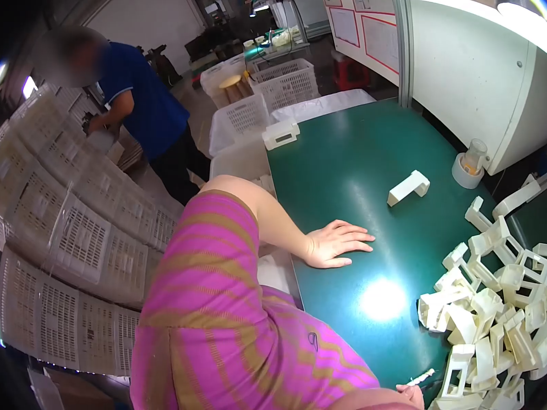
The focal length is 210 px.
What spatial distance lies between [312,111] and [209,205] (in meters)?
0.970

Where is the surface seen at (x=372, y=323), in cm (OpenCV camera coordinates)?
(19.1, 23.5, 33.4)

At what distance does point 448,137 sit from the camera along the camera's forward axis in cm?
47.3

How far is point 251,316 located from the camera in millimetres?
136

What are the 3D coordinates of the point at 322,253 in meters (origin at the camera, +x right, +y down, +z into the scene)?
(0.100, 0.100, 0.420)

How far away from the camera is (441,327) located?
23.4 centimetres

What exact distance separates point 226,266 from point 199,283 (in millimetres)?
27

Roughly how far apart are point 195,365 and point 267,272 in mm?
473

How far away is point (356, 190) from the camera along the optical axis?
50.9 centimetres

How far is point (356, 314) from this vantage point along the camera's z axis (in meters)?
0.357

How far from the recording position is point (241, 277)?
0.158 metres

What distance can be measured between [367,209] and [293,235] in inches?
8.25

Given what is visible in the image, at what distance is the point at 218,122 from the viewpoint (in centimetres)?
127.3

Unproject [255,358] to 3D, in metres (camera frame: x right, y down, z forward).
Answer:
(-0.014, 0.102, 0.112)

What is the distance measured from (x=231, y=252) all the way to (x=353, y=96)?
1132 mm

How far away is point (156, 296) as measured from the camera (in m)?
0.118

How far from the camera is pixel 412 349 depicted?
0.266m
